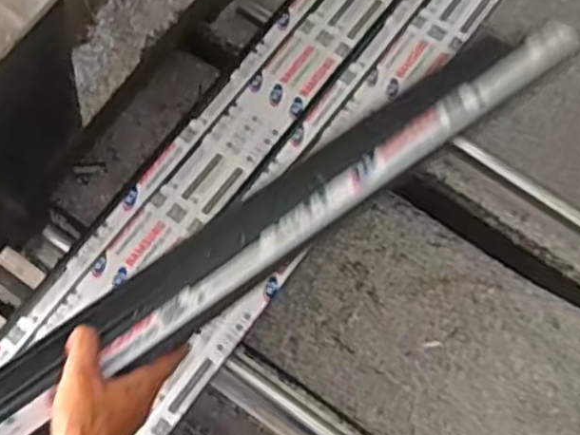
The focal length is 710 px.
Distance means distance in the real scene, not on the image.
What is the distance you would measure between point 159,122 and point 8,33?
0.512m

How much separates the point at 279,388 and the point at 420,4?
51.7 centimetres

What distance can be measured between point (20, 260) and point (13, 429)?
45.1cm

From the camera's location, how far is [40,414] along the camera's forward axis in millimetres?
501

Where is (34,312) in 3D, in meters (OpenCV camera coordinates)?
(-0.276, 0.103, 0.733)

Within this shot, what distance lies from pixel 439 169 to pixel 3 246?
61.1 centimetres

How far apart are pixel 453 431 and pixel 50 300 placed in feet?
1.974

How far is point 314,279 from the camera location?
1.069 metres

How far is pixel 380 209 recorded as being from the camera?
1.124 meters

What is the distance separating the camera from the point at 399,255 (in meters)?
1.111

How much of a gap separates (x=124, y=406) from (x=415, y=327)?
646mm

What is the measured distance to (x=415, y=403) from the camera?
1.034 m

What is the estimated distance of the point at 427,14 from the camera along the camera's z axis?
0.976 metres

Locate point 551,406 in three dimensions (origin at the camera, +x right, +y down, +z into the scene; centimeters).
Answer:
(35.5, 26.8, 105.9)

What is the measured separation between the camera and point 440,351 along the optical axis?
106.3cm

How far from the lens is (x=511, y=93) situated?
690 millimetres

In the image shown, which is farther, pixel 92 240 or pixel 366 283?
pixel 366 283

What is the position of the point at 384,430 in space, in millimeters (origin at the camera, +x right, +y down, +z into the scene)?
(128, 299, 1011)

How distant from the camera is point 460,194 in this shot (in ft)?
3.556
